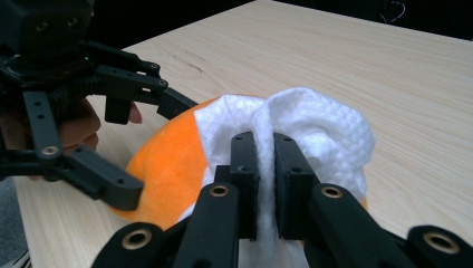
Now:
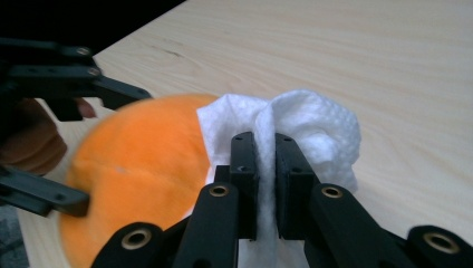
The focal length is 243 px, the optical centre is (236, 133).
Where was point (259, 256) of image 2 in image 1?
moved
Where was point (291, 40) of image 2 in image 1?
[313, 78]
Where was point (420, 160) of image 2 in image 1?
[434, 220]
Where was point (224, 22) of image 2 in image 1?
[248, 47]
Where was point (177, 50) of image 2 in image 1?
[200, 65]
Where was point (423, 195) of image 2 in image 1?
hidden
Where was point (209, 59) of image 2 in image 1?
[231, 81]
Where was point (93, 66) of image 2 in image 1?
moved
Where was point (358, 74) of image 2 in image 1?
[377, 124]
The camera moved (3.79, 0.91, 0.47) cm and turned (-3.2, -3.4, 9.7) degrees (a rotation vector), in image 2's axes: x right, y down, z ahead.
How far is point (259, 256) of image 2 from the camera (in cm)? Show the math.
Same point in image 1: it moved, so can't triangulate
Depth by eye: about 8.0 cm
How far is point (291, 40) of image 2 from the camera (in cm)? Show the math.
Same point in image 1: (313, 78)
Lens distortion: small
Corrected for the turn = (313, 78) rotated by (3.2, 3.4, -9.7) degrees = (318, 48)
Parallax in x = 318 - 291 = 27 px
Pixels from centre = 318 - 236 = 82 px
Depth = (focal length * move right - pixels from centre * move ahead) / parallax = (243 * 3.79 - 82 * 0.47) / 27 = (920.97 - 38.54) / 27 = 882.43 / 27 = 32.7 cm
